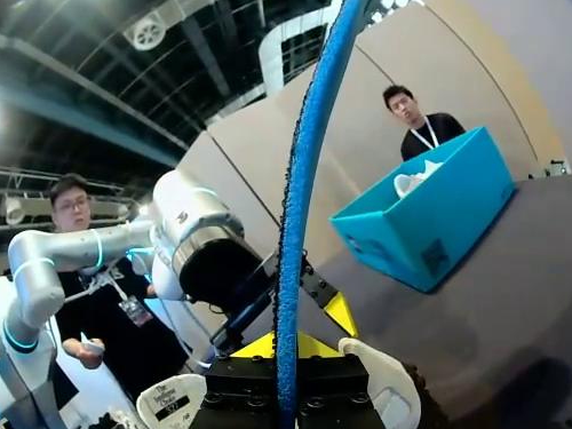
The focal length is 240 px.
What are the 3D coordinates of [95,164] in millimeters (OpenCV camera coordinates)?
(-4346, -1316, 4190)

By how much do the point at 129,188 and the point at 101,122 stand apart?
2447 millimetres

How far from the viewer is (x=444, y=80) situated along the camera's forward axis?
1.398 m

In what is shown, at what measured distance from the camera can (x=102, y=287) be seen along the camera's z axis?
0.729 metres

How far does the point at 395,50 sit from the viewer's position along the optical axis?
4.858ft

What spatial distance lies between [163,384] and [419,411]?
189 mm

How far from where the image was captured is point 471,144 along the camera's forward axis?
306mm

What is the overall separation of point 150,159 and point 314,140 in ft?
21.825

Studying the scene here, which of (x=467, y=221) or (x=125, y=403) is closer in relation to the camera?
(x=467, y=221)

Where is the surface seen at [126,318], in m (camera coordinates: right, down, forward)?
(-0.637, 0.389, 0.734)

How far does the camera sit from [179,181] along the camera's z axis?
0.354 meters

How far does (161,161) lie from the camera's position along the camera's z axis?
18.956 feet

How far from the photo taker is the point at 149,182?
6.039 metres

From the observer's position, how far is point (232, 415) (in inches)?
2.10

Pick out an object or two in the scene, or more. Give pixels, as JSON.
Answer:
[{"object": "insole", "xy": [307, 191]}]

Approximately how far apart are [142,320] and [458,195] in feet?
3.538

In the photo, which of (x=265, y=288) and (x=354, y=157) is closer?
(x=265, y=288)

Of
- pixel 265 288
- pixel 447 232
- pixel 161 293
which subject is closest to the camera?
pixel 265 288
